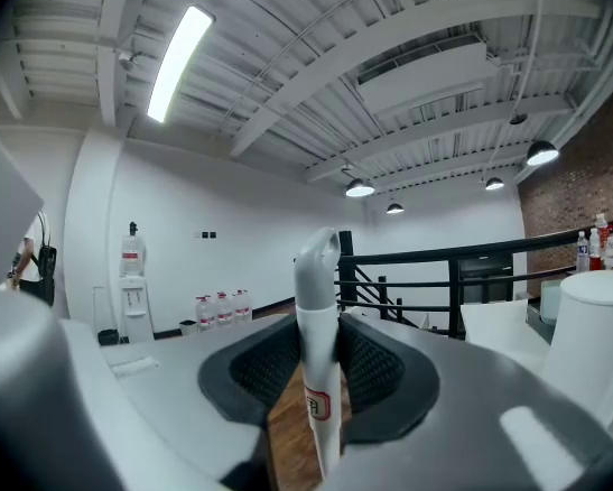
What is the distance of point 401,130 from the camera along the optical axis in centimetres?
219.8

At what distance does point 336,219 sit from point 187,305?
12.412 ft

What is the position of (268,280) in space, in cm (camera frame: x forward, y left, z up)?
(301.3, 68.6, -63.7)

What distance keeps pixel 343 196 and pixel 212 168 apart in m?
3.580

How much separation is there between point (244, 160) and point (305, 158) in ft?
4.161

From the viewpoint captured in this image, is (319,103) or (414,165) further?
(414,165)

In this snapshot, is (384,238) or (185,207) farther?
(384,238)

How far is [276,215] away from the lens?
124.14 inches

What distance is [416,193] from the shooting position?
450.9 centimetres

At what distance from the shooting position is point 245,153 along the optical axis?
2.674 meters

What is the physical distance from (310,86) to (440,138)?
9.131ft

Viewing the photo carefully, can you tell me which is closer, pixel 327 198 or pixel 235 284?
pixel 235 284

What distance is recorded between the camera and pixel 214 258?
2.380 meters

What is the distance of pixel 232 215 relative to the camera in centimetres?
257.9

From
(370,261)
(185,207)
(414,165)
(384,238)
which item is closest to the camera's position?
(370,261)

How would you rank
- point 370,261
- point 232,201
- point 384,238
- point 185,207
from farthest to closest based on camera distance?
point 384,238
point 232,201
point 185,207
point 370,261

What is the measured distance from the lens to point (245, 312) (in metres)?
2.475

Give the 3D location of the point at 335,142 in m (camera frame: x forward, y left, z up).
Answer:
(2.736, -0.515, 1.882)

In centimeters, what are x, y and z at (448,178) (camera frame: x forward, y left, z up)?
(377.6, -421.5, 192.1)

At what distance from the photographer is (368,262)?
4.187 ft

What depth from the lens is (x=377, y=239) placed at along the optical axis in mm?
5459

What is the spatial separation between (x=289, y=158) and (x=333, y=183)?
165.4cm

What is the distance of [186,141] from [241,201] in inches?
49.82
